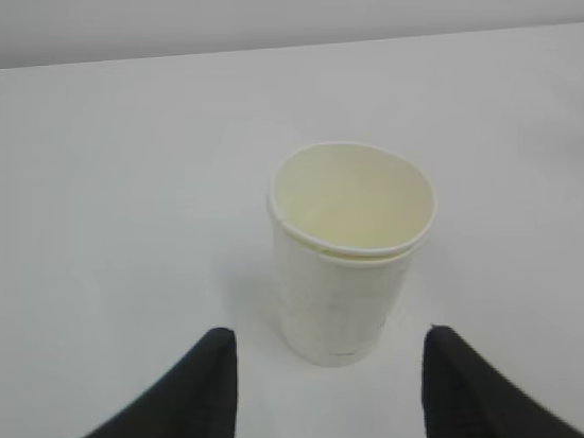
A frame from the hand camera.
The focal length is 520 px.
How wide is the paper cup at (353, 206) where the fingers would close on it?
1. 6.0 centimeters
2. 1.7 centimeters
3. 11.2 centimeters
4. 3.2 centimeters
1
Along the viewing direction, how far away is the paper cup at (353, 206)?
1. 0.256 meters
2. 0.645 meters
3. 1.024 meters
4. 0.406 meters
1
